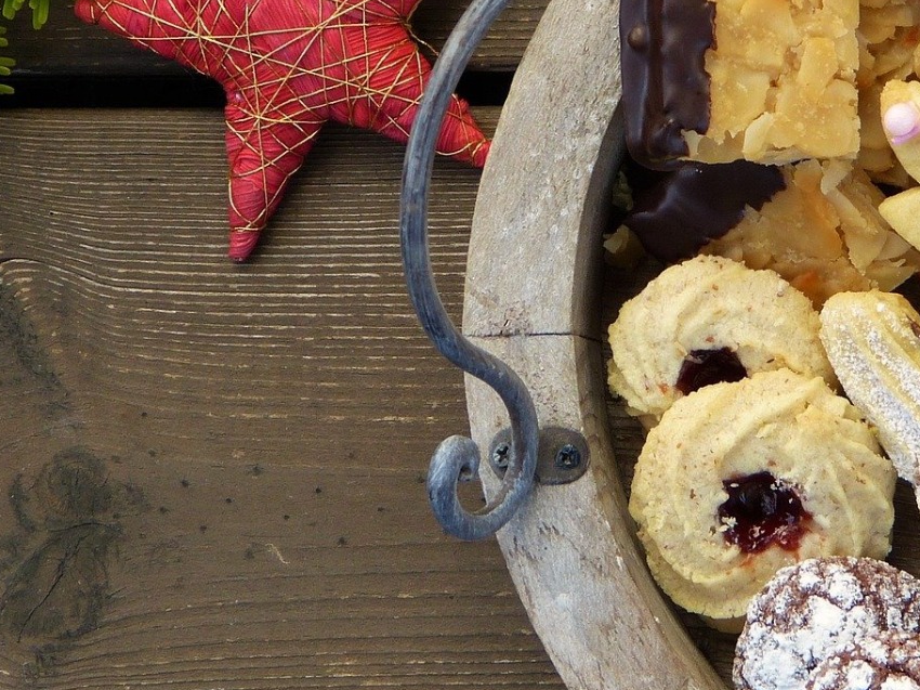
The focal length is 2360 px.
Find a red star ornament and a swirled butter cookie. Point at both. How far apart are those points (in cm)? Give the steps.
Red star ornament: at (298, 16), depth ~ 44.4 cm
Swirled butter cookie: at (757, 489), depth ~ 42.1 cm
Gap across the image ~ 12.2 cm
Depth gap = 44.4 - 42.1 = 2.3 cm
Total distance = sqrt(gap across the image**2 + depth gap**2) = sqrt(12.2**2 + 2.3**2) = 12.4 cm
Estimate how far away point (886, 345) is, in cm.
41.2
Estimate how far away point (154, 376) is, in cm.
48.2
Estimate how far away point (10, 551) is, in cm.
48.7
